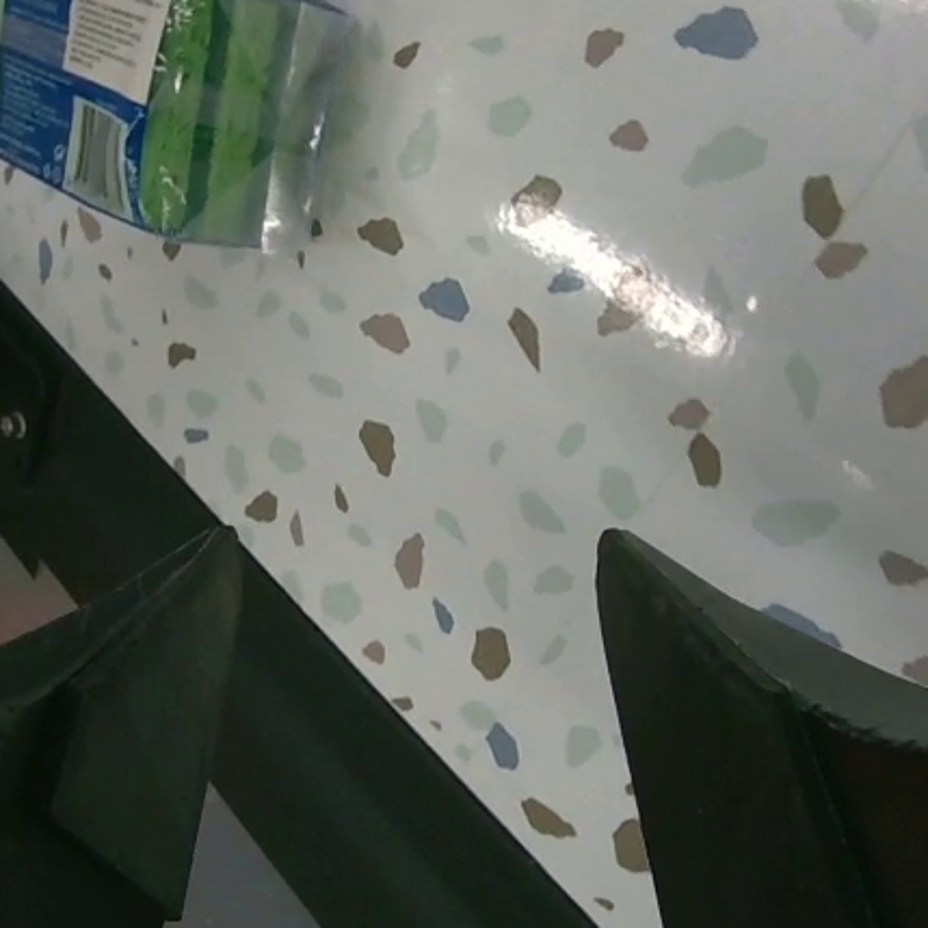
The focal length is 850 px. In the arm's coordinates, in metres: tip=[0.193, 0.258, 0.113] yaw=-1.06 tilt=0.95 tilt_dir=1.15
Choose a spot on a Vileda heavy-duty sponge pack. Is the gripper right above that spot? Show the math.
Vileda heavy-duty sponge pack: pixel (158, 87)
Going straight down, the gripper lands at: (660, 467)
Offset right in the picture ≈ -0.114 m
Offset up in the picture ≈ 0.101 m
Picture right, in the arm's axes = (cos(yaw), sin(yaw)) = (cos(-1.06), sin(-1.06)) = (0.489, -0.872)
Picture up, in the arm's axes = (-sin(yaw), cos(yaw)) = (0.872, 0.489)
Move = offset right × picture right + offset up × picture up = -0.114 × (0.489, -0.872) + 0.101 × (0.872, 0.489) = (0.032, 0.149) m
Target = tip + move = (0.193, 0.258) + (0.032, 0.149) = (0.225, 0.407) m
Length of the move = √(0.032² + 0.149²) = 0.152 m
Lined up (within 0.02 m)? 0.152 ≥ 0.02, so no
